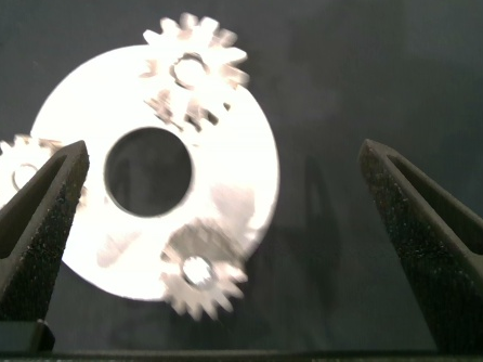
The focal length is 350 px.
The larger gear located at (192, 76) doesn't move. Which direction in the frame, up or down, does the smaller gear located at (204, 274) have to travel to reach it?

up

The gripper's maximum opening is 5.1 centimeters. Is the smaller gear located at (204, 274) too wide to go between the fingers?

nope

